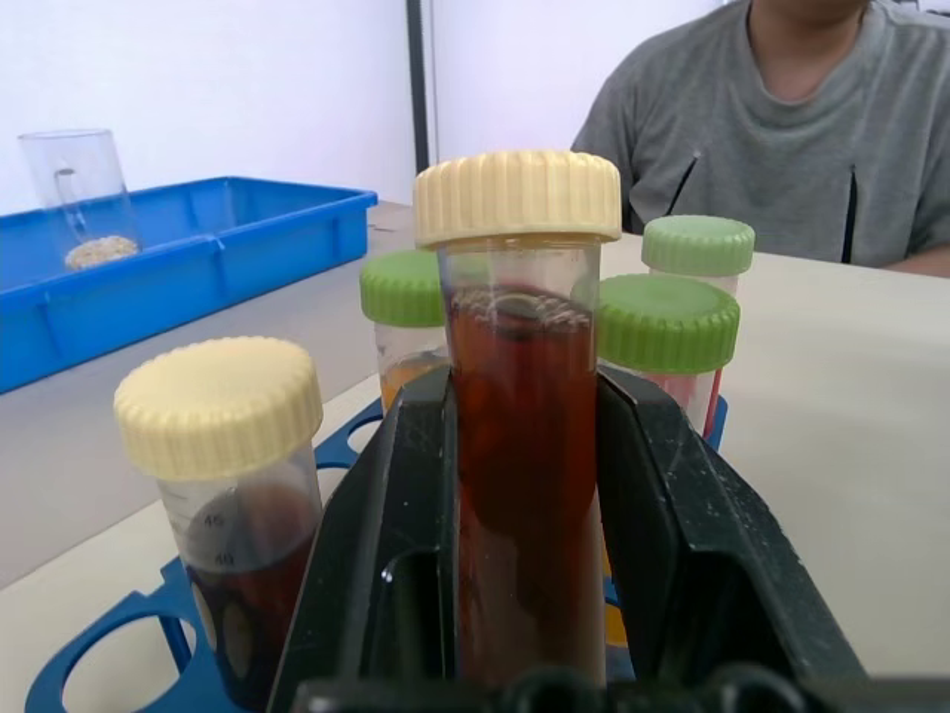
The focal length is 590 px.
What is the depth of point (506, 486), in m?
0.087
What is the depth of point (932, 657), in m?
0.175
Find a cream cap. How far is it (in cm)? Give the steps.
Pixel: (215, 409)
Edges: (123, 430), (318, 387)
Size in pixels = √((318 − 123)² + (430 − 387)²) = 200 px
Physical size ≈ 3.2 cm
Distance from the camera = focal length × physical size / size in pixels = 590 × 3.2 / 200 = 9.4 cm
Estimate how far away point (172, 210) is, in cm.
58.8
